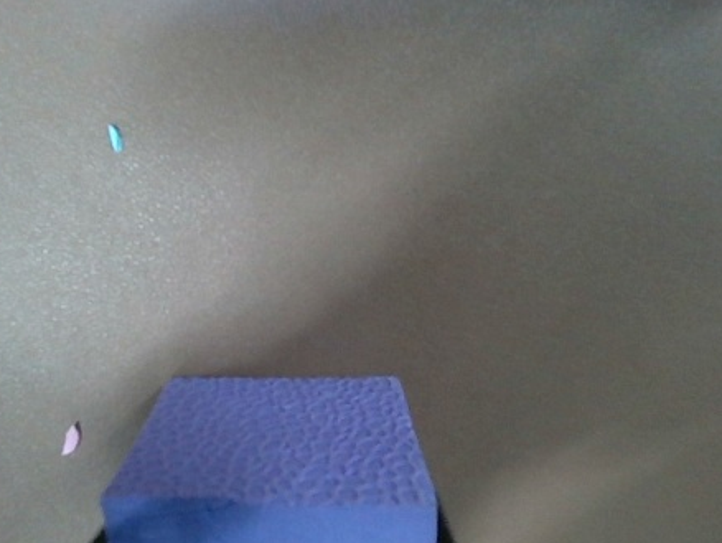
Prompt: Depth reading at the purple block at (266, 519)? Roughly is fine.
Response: 4 in.

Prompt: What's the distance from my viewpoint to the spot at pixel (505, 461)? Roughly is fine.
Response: It's roughly 7 in from the lens.

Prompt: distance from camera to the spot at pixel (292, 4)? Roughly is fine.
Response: Maybe 6 in.

